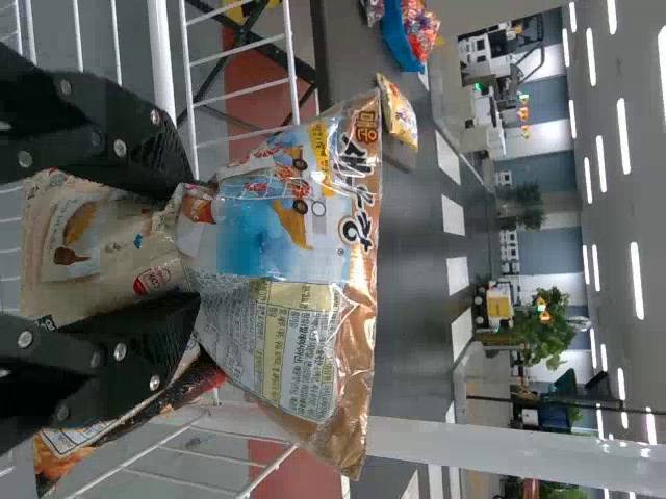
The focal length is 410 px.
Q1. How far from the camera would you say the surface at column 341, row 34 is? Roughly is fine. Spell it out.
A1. one hundred five centimetres

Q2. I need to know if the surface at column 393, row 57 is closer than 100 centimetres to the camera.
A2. no

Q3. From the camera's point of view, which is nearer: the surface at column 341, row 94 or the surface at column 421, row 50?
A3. the surface at column 341, row 94

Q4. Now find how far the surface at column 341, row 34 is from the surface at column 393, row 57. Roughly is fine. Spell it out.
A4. forty-four centimetres

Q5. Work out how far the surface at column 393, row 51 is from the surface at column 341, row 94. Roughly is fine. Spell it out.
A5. fifty-three centimetres

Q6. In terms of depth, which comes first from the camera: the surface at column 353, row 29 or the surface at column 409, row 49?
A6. the surface at column 353, row 29

